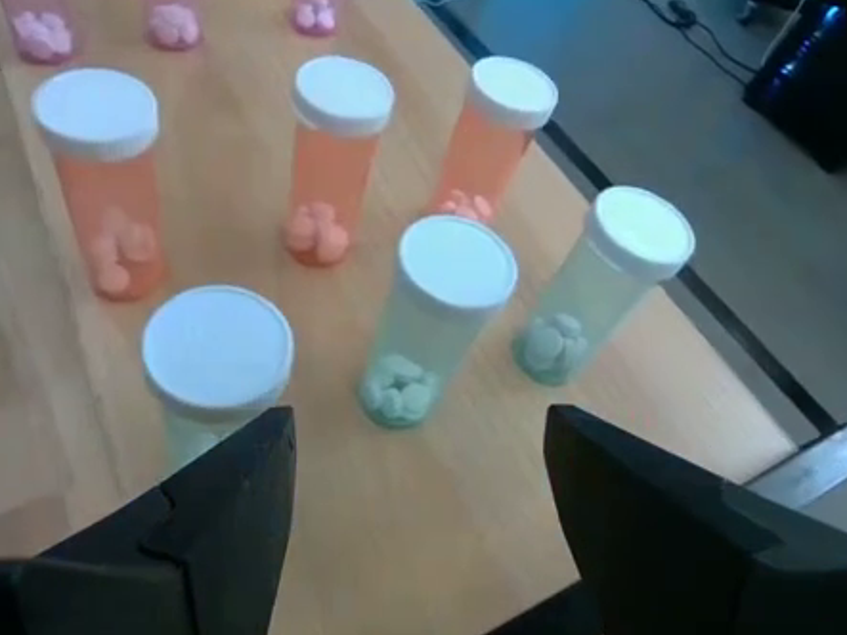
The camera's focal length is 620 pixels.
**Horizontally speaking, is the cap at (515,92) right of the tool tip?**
yes

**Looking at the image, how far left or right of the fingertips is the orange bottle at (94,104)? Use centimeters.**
7.4 left

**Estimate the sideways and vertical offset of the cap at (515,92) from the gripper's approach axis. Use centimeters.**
3.1 right, 5.5 up

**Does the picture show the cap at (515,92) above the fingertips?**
yes

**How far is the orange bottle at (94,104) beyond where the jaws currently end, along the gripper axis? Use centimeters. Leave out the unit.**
5.3

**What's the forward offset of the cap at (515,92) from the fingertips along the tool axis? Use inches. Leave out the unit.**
3.8

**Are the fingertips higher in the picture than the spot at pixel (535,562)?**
yes

